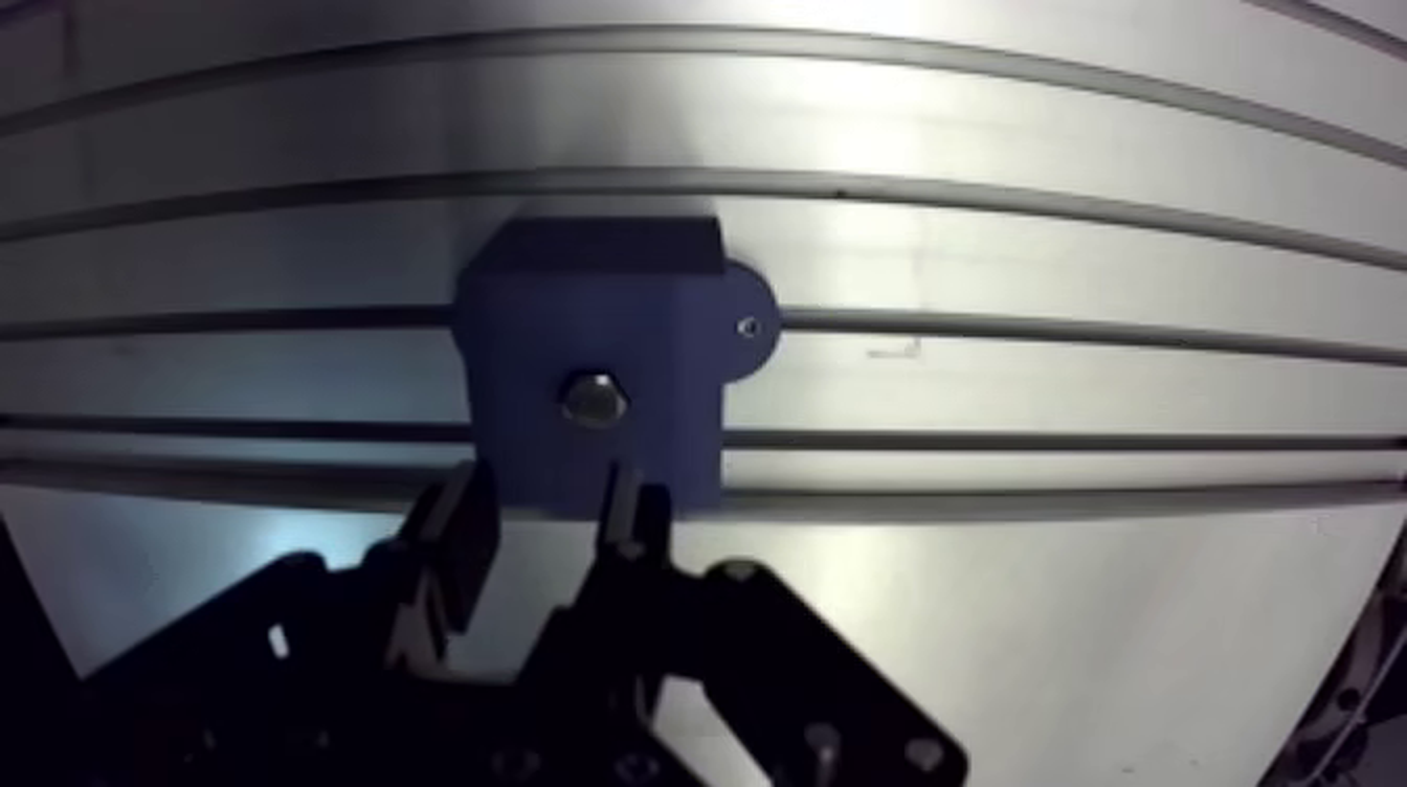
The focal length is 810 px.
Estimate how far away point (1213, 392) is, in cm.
30.3
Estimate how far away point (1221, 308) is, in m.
0.28
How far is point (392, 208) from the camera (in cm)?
27.1
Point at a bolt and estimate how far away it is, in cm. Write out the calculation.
Position in the image: (593, 396)
Edges: (562, 400), (627, 400)
Span in the image = 627 − 562 = 65 px
Actual span ≈ 1.9 cm
Distance = focal length × actual span / span in the image = 810 × 1.9 / 65 = 23.7 cm
